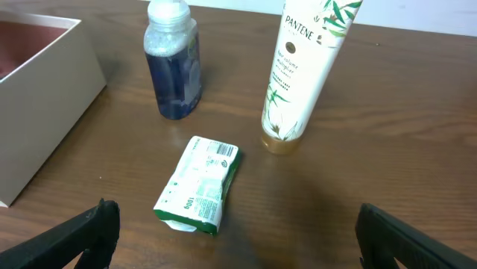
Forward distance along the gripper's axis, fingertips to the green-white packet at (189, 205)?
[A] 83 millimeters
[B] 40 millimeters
[A]
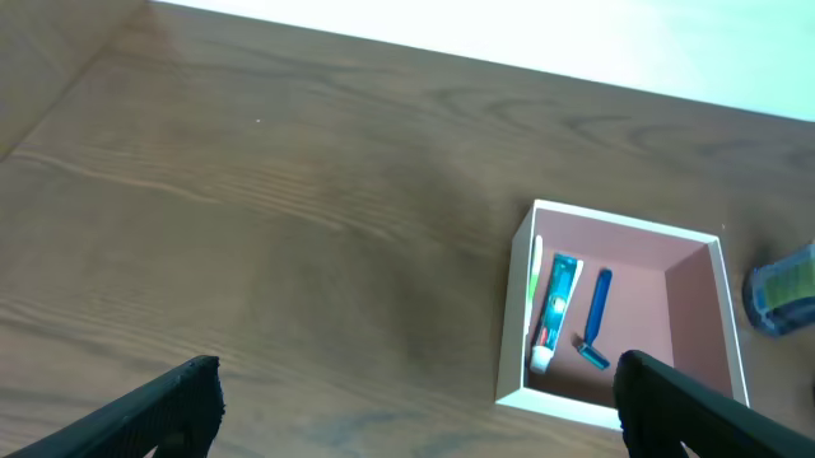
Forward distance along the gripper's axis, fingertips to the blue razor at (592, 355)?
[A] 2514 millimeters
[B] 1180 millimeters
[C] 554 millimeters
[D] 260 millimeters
[D]
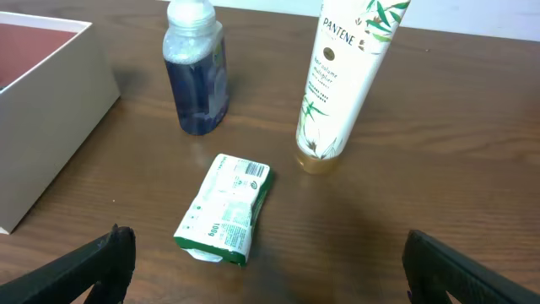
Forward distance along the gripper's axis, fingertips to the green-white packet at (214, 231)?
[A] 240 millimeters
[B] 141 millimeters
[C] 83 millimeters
[C]
